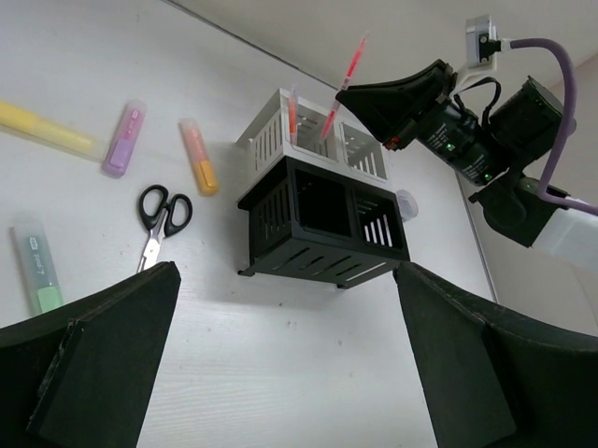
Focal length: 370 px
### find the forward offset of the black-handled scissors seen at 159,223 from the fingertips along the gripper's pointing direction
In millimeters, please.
Approx. 199 millimeters

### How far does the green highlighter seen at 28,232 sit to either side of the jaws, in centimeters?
Left: 25.7 centimeters

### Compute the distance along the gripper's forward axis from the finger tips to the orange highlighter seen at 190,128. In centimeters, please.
Approx. 35.0 centimeters

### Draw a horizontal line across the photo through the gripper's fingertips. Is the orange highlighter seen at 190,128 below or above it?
Above

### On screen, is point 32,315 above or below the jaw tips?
Below

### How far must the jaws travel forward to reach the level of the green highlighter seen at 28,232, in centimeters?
Approx. 13.7 centimeters

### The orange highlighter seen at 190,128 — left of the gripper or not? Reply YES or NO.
YES

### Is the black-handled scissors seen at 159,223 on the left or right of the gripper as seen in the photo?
Left

